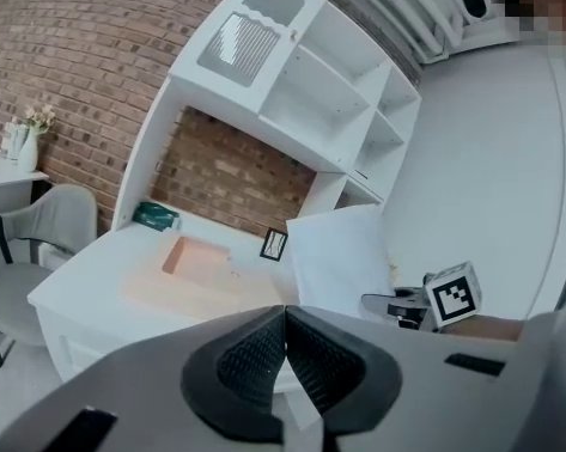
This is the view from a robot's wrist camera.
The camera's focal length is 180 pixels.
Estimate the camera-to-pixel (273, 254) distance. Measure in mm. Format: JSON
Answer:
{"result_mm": 916}
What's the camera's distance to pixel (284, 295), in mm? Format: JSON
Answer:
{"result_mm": 614}
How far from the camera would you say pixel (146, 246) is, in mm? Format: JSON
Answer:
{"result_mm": 492}
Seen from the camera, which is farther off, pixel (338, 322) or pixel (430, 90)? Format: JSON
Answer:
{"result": "pixel (430, 90)"}
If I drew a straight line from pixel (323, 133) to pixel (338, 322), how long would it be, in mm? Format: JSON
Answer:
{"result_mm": 940}
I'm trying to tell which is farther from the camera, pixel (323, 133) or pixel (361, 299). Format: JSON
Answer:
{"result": "pixel (323, 133)"}
